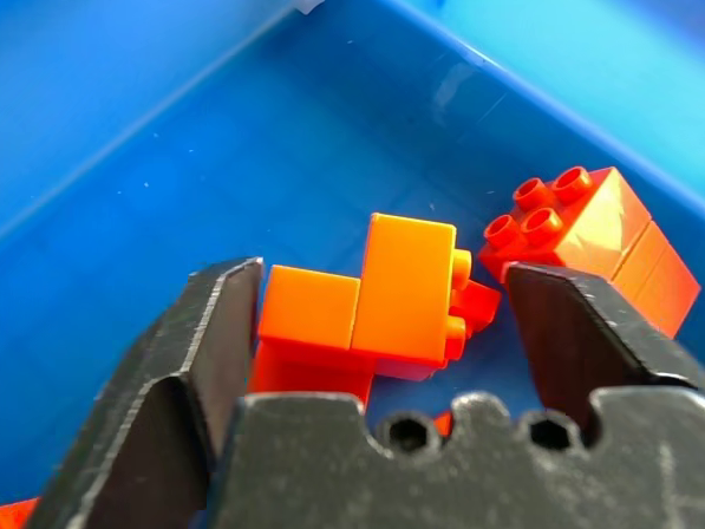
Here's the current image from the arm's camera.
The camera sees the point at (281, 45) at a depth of 17.5 cm.
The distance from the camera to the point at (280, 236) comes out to 14.9 cm.
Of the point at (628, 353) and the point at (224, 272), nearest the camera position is the point at (628, 353).
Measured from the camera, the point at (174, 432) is 6.4 cm away.
